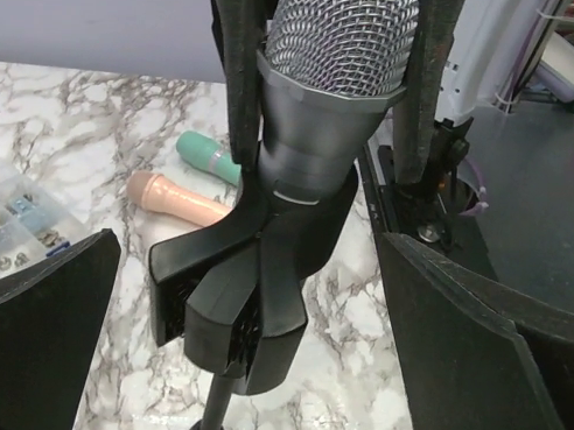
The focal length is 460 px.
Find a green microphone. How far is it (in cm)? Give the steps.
Position in the image: (198, 150)
Endpoints: (203, 170), (217, 142)
Size in the image = sqrt((217 - 203)^2 + (170 - 142)^2) = 31 px
Physical size ≈ 4.4 cm
Depth = focal length * physical size / size in the image = 460 * 4.4 / 31 = 65.3 cm
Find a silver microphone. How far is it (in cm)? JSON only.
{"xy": [333, 61], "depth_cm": 12.9}
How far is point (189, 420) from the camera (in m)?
0.407
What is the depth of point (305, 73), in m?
0.133
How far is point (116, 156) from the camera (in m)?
0.656
